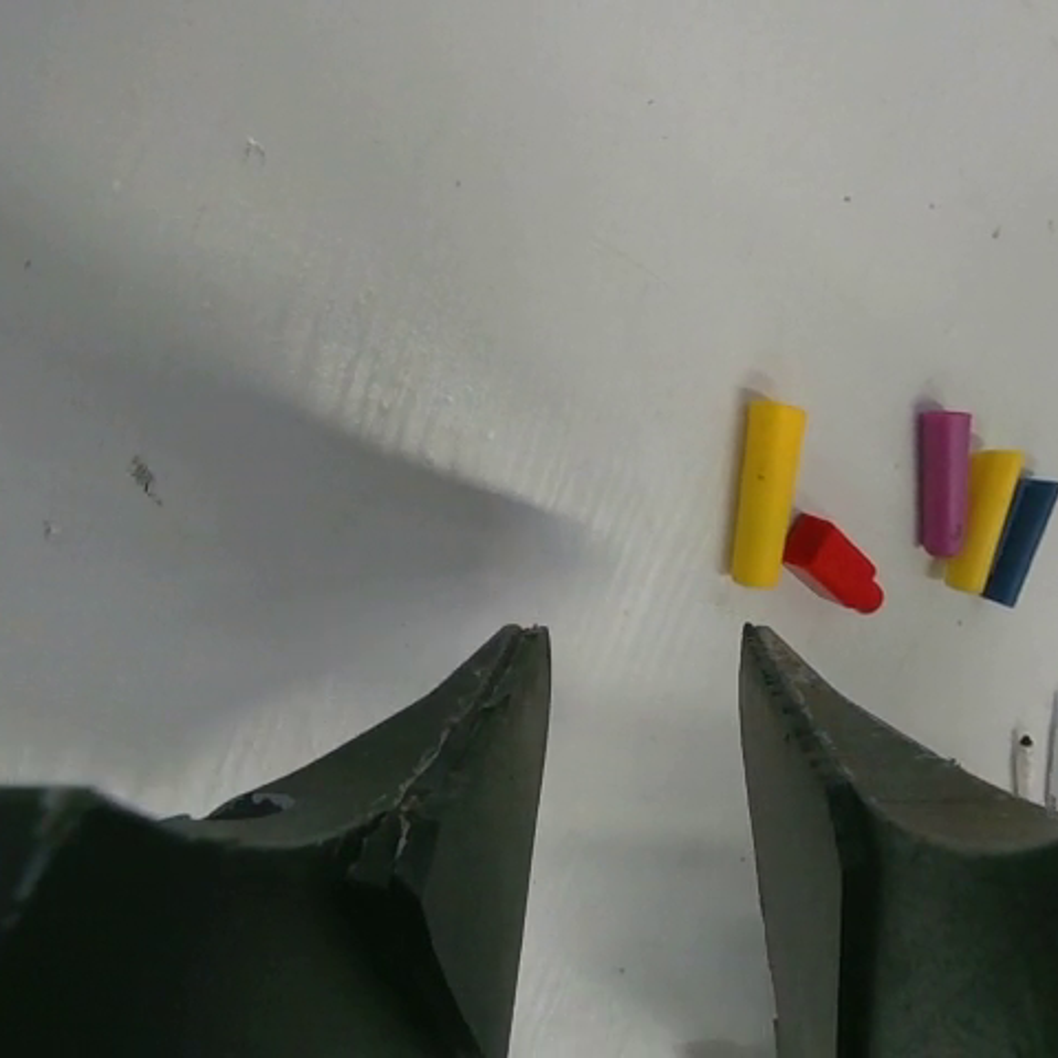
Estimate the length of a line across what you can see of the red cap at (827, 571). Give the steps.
Actual size ≈ 1.5 cm
Edge pixels: (813, 589), (852, 541)
Apparent size = √((852 - 813)² + (589 - 541)²) = 62 px
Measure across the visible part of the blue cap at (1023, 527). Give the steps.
Actual size ≈ 4.0 cm
Edge pixels: (993, 603), (1042, 480)
Apparent size = √((1042 - 993)² + (603 - 480)²) = 132 px
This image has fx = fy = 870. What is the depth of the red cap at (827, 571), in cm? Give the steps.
Depth = focal length × actual size / apparent size = 870 × 1.5 / 62 = 21.0 cm
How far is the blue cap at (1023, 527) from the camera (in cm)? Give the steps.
Depth = focal length × actual size / apparent size = 870 × 4.0 / 132 = 26.4 cm
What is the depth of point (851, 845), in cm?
6.9
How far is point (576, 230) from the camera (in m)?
0.153
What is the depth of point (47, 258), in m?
0.109
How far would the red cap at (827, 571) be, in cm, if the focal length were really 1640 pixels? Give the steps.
Depth = focal length × actual size / apparent size = 1640 × 1.5 / 62 = 39.7 cm
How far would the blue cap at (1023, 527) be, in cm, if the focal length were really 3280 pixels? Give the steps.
Depth = focal length × actual size / apparent size = 3280 × 4.0 / 132 = 99.4 cm
